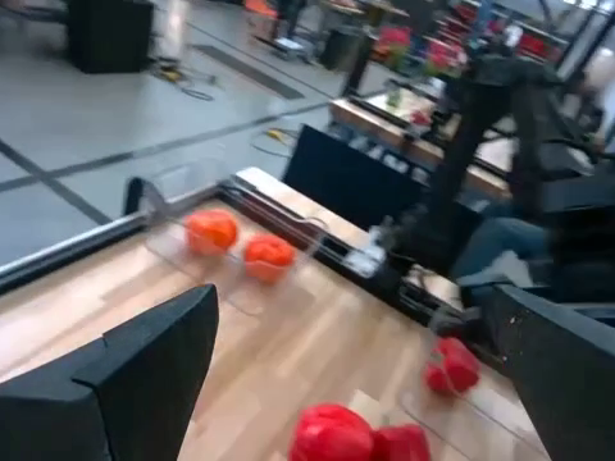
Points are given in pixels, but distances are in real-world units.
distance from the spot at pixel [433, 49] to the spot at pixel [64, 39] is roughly 314.0 centimeters
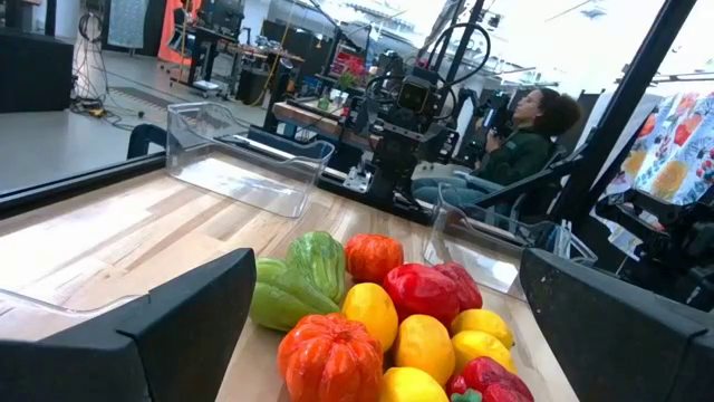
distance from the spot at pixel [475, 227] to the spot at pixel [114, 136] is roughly 325.5 centimeters
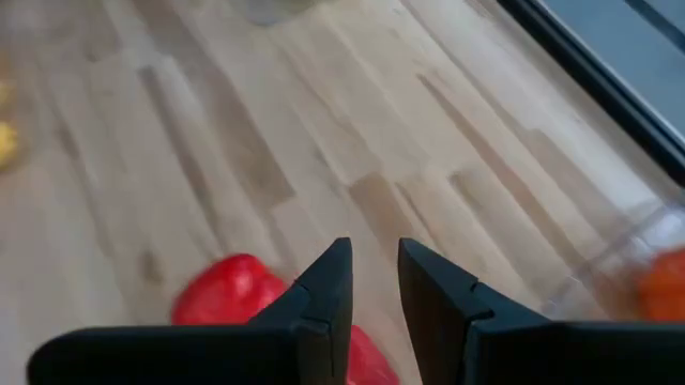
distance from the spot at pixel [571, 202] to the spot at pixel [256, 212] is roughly 30.5 centimeters
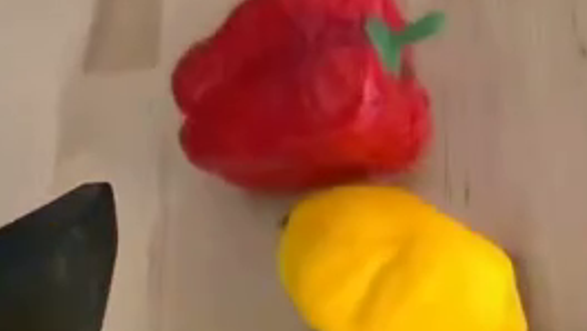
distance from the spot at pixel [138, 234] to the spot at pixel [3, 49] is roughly 10.0 centimeters
